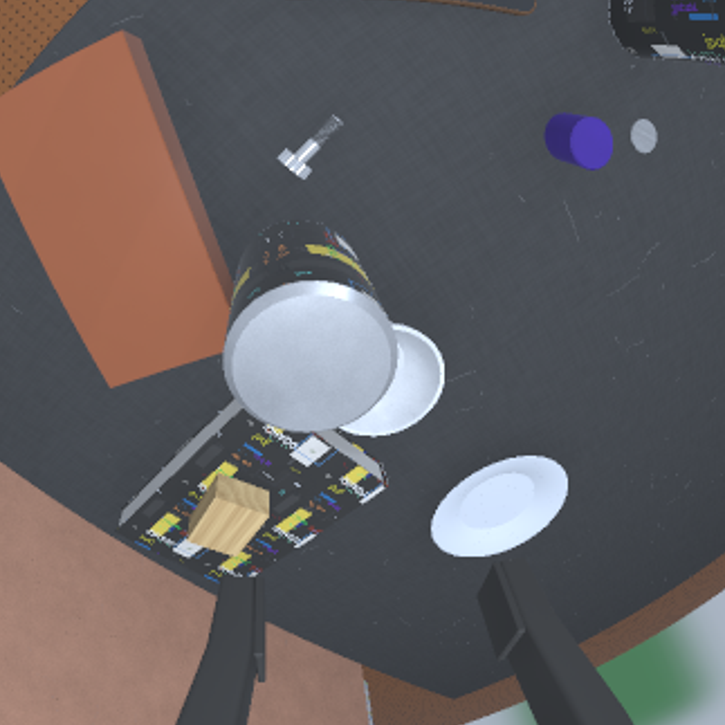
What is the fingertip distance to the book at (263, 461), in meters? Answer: About 0.232 m straight-line.
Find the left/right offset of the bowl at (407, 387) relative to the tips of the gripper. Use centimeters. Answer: Something like 6.5 cm right.
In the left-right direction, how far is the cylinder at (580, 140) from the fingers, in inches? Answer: Approximately 5.7 in right.
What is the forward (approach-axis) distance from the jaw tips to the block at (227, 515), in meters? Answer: Approximately 0.170 m.
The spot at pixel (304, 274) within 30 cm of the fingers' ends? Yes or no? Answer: yes
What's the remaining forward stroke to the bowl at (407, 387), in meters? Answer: Approximately 0.209 m.
